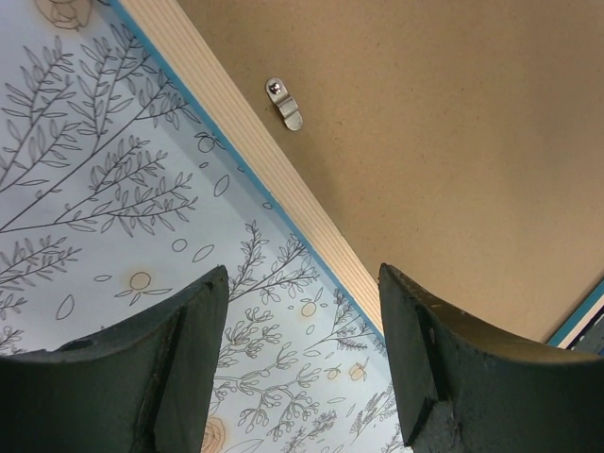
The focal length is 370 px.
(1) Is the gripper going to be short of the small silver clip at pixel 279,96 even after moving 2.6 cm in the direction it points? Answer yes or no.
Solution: yes
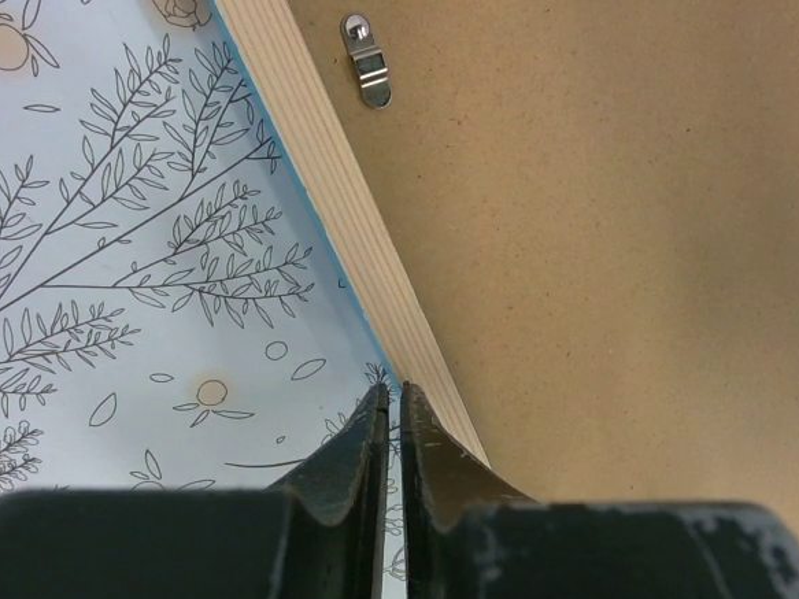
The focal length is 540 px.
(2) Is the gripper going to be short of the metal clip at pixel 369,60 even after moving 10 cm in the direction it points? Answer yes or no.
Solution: no
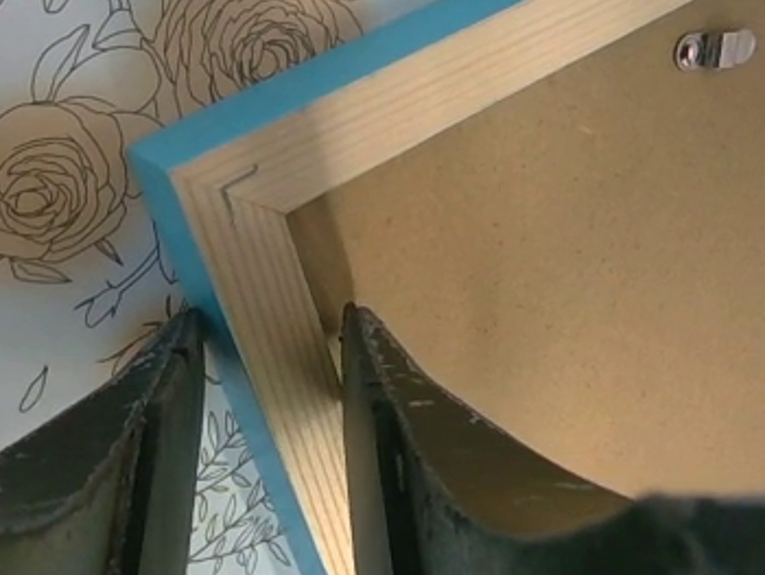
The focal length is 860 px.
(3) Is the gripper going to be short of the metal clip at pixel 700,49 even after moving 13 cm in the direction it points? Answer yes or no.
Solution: no
